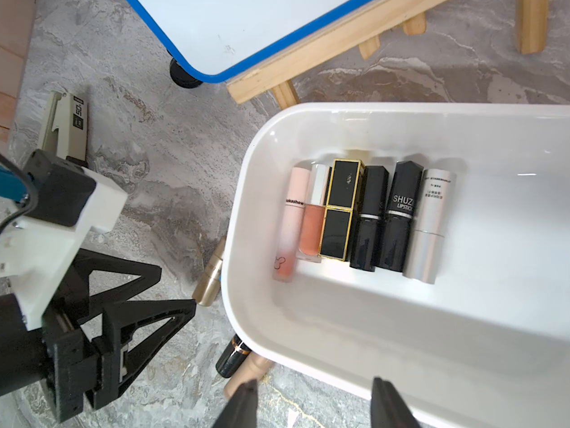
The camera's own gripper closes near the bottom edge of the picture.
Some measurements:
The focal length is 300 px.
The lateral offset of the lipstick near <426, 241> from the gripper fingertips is 6.9cm to the right.
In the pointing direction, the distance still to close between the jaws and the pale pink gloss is 17.6cm.
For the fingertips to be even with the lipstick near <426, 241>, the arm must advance 12.1cm.
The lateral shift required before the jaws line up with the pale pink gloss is 2.6cm to the left.
